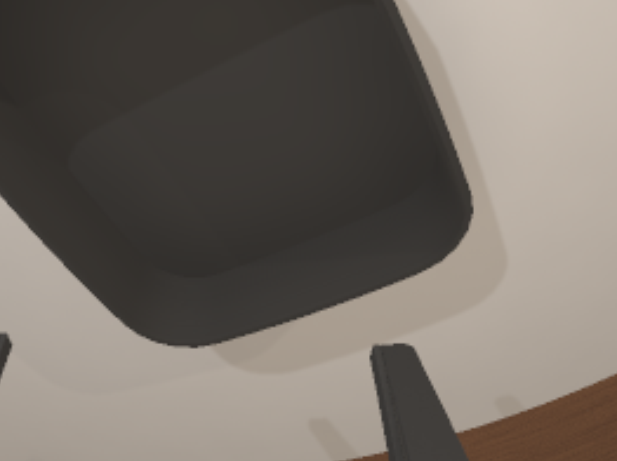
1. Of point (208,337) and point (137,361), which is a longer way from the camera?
Point (137,361)
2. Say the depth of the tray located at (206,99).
15.9 cm
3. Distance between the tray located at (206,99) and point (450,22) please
8.0 cm
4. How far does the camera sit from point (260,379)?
26.8 cm
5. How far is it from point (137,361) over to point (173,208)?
10.7 cm
